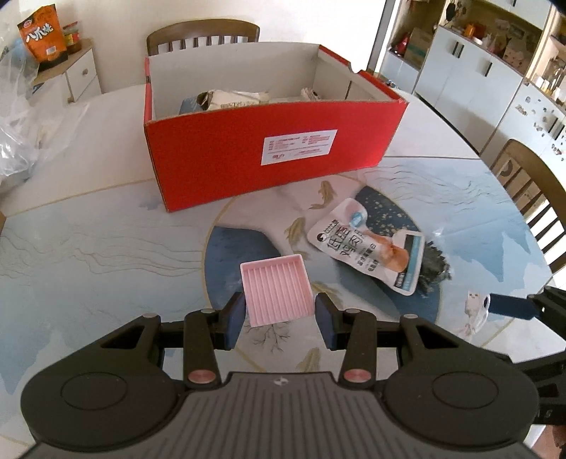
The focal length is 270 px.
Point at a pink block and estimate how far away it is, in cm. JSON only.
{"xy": [278, 292], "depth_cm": 16.4}
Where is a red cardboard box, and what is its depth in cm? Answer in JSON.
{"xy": [207, 156], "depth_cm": 21.8}
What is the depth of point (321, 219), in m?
0.278
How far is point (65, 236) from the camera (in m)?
0.225
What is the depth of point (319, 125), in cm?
23.9
